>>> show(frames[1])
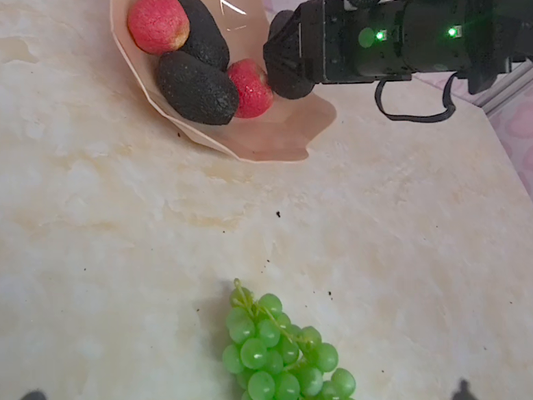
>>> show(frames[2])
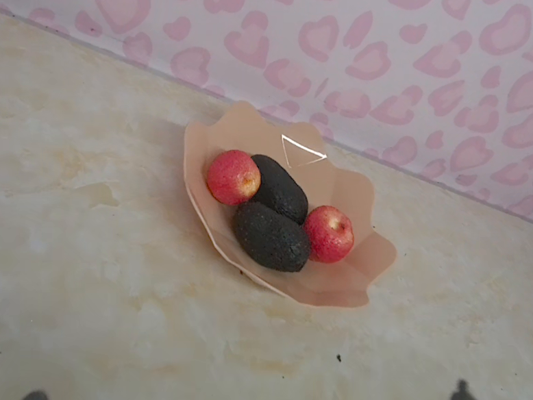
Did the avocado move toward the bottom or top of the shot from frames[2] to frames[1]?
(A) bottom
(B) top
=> (B)
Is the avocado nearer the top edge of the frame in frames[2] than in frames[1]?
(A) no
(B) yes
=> (A)
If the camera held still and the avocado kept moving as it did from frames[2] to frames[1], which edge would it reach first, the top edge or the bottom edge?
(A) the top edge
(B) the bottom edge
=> (A)
